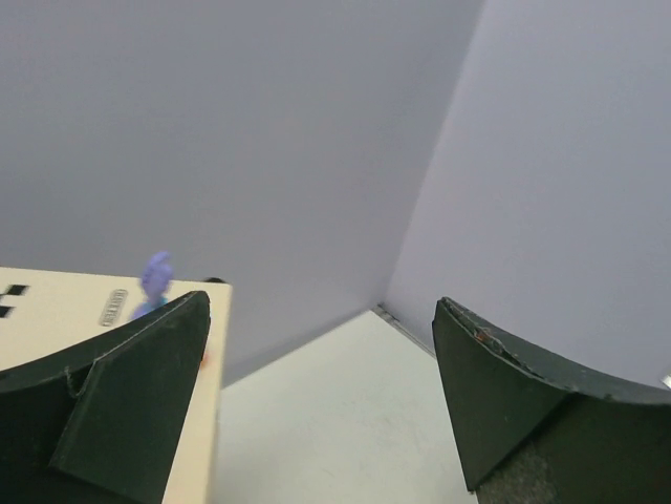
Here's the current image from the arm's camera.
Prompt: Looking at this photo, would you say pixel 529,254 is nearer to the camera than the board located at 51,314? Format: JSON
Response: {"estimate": false}

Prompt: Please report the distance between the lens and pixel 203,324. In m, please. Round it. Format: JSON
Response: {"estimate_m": 0.15}

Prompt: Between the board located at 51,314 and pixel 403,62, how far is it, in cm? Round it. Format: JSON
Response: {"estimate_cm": 64}

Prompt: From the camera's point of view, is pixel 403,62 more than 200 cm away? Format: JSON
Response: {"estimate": false}

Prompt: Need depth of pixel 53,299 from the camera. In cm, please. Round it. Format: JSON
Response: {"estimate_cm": 32}

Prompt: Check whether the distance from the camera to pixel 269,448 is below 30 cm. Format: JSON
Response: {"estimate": false}

